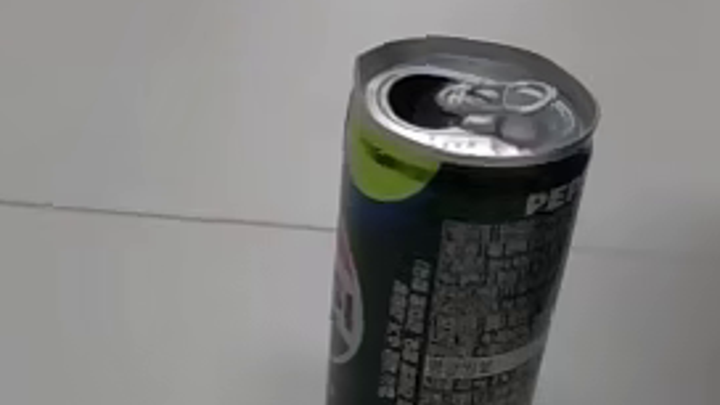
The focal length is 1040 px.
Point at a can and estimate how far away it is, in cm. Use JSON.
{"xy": [459, 194], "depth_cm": 20.0}
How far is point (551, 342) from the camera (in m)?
0.32
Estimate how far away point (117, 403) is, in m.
0.28
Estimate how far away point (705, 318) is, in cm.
34.4
